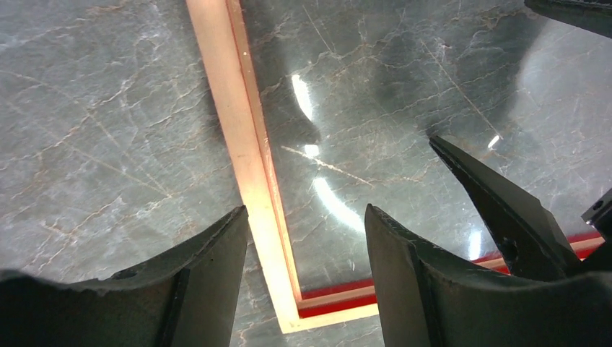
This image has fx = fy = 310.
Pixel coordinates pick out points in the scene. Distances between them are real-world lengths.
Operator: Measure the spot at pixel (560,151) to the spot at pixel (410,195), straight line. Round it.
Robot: 11 cm
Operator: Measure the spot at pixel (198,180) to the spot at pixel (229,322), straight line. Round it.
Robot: 10 cm
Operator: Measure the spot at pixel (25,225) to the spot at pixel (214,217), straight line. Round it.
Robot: 11 cm
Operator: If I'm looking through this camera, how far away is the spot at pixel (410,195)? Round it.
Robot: 22 cm
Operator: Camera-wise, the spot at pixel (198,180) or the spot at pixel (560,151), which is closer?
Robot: the spot at pixel (198,180)
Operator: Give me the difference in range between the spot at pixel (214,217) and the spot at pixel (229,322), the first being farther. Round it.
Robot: 9 cm
